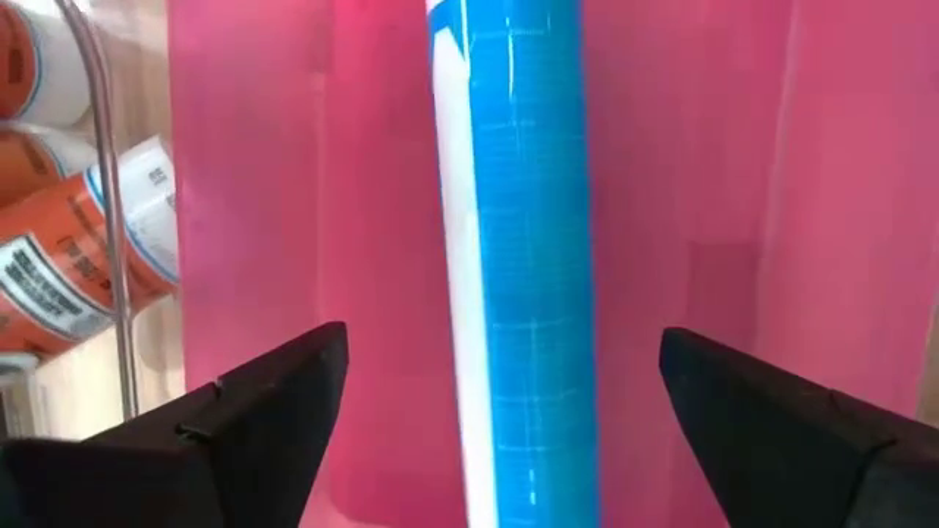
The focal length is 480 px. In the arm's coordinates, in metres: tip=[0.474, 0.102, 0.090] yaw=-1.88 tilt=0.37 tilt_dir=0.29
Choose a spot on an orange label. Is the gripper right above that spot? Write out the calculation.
Orange label: at (27, 81)
Where the gripper would land: (541, 309)
Offset right in the image ≈ -0.189 m
Offset up in the image ≈ 0.086 m
Image right, in the arm's axes = (cos(yaw), sin(yaw)) = (cos(-1.88), sin(-1.88)) = (-0.304, -0.953)
Image up, in the arm's axes = (-sin(yaw), cos(yaw)) = (0.953, -0.304)
Move = offset right × image right + offset up × image up = -0.189 × (-0.304, -0.953) + 0.086 × (0.953, -0.304) = (0.139, 0.154) m
Target = tip + move = (0.474, 0.102) + (0.139, 0.154) = (0.613, 0.256) m
Length of the move = √(0.139² + 0.154²) = 0.207 m
Lined up (within 0.02 m)? 0.207 ≥ 0.02, so no
